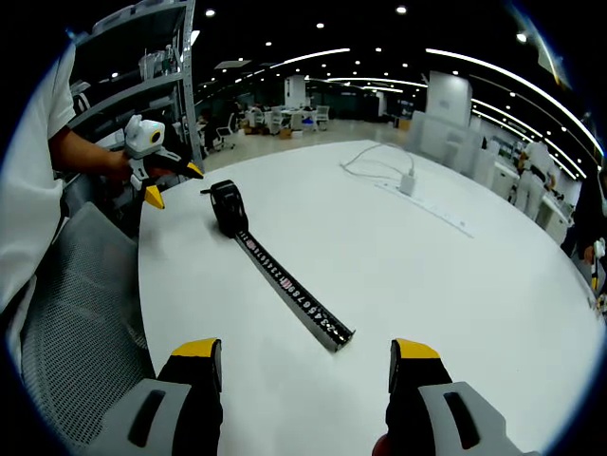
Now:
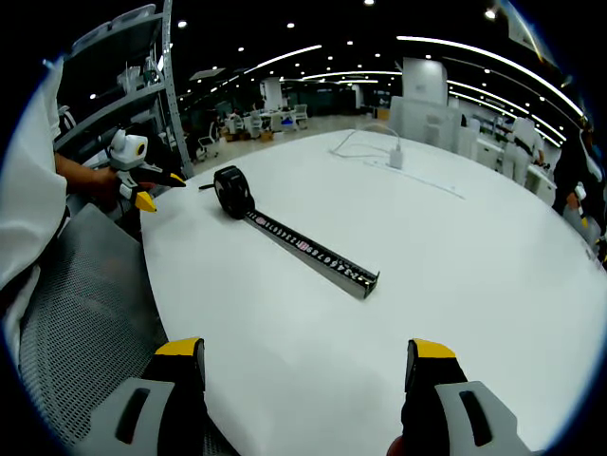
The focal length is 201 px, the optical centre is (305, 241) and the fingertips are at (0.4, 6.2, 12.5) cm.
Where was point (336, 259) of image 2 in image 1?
[315, 306]
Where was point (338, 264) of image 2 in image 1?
[316, 312]
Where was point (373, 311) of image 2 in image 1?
[344, 365]
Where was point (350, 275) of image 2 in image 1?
[326, 327]
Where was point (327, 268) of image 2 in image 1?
[305, 314]
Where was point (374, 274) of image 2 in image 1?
[349, 331]
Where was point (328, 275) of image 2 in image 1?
[305, 321]
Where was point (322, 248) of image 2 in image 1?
[304, 290]
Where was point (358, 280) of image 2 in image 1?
[332, 334]
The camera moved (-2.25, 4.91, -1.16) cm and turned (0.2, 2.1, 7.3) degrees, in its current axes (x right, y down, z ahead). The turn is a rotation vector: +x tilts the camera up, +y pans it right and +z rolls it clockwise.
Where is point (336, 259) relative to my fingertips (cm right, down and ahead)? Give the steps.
In image 1: (315, 306)
Lens distortion: small
Corrected for the turn = (315, 306) rotated by (-0.2, -2.1, -7.3) degrees = (316, 305)
Disparity in y = 305 − 259 = 46 px
Pixels from centre = 305 − 241 = 64 px
Depth = (focal length × move down − pixels from centre × move ahead) / disparity = (201 × 4.91 − 64 × (-1.16)) / 46 = (986.91 − (-74.24)) / 46 = 1061.15 / 46 = 23.1 cm
Right of the camera = (x − centre x) × depth / focal length = (336 − 305) × 23.1 / 201 = 3.6 cm
Down from the camera = (y − centre y) × depth / focal length = (259 − 241) × 23.1 / 201 = 2.1 cm
From the fingertips = (right, down, depth) − fingertips = (3.6, 2.1, 23.1) − (0.4, 6.2, 12.5) = (3.2, -4.1, 10.6) cm
Would the fingertips close on that exact spot? no
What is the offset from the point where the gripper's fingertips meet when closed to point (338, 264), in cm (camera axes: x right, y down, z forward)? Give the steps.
In image 1: (316, 312)
Lens distortion: small
Corrected for the turn = (316, 312) rotated by (-0.2, -2.1, -7.3) degrees = (318, 311)
Disparity in y = 311 − 264 = 47 px
Pixels from centre = 311 − 241 = 70 px
Depth = (focal length × move down − pixels from centre × move ahead) / disparity = (201 × 4.91 − 70 × (-1.16)) / 47 = (986.91 − (-81.2)) / 47 = 1068.11 / 47 = 22.7 cm
Right of the camera = (x − centre x) × depth / focal length = (338 − 305) × 22.7 / 201 = 3.7 cm
Down from the camera = (y − centre y) × depth / focal length = (264 − 241) × 22.7 / 201 = 2.6 cm
From the fingertips = (right, down, depth) − fingertips = (3.7, 2.6, 22.7) − (0.4, 6.2, 12.5) = (3.3, -3.6, 10.2) cm
Would the fingertips close on that exact spot? no
